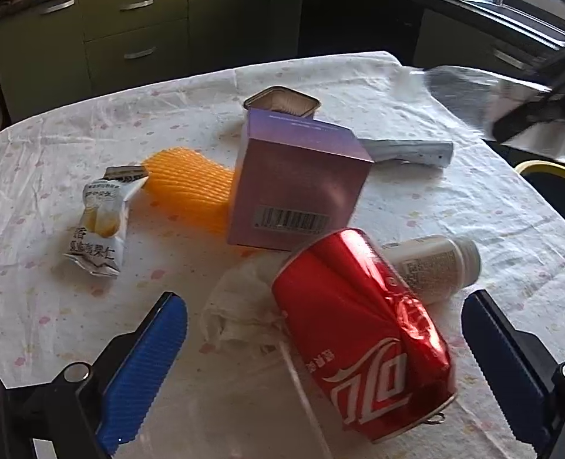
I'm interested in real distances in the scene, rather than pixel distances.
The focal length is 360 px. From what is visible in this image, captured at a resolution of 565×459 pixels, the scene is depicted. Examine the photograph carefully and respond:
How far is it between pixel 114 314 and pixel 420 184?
0.965ft

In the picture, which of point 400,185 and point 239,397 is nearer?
point 239,397

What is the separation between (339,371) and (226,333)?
0.222 feet

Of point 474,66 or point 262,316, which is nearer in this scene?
point 262,316

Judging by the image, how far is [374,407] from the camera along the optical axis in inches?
5.85

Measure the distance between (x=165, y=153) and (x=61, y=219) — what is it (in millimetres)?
115

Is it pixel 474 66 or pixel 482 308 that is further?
pixel 474 66

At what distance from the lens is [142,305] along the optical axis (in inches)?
9.34

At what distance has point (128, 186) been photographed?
0.873 feet

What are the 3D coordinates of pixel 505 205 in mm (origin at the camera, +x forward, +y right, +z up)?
(320, 228, 22)

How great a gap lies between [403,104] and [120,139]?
363mm

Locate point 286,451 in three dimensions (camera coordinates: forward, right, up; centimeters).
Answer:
(17.7, -0.1, -12.6)

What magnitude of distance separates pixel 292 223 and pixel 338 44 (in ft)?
3.966

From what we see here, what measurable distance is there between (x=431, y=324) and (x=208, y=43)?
160.5 centimetres

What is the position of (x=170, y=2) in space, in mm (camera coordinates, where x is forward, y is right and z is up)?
(1225, -491, 918)

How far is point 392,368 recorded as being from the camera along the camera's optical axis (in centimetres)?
14.9

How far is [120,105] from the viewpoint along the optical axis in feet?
1.254

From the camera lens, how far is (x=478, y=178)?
1.145 ft

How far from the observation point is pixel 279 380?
207mm

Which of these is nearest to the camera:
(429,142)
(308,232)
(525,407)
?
(525,407)

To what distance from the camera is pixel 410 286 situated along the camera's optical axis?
0.210 m

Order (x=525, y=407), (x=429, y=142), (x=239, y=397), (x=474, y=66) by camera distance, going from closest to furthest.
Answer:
(x=525, y=407)
(x=239, y=397)
(x=429, y=142)
(x=474, y=66)

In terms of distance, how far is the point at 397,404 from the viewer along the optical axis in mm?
143
